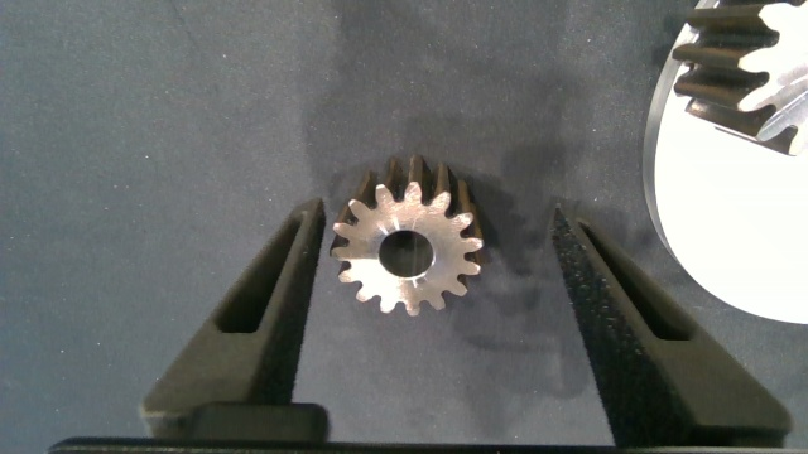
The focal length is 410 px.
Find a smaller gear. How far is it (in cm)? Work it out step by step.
Pixel: (407, 252)
Endpoints: (334, 255), (474, 219)
Span in the image = √((474 - 334)² + (255 - 219)²) = 145 px
Real span ≈ 3.9 cm
Distance from the camera = focal length · real span / span in the image = 410 · 3.9 / 145 = 11.0 cm
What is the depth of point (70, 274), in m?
0.157
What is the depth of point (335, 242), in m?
0.113
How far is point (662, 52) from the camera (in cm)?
11.4
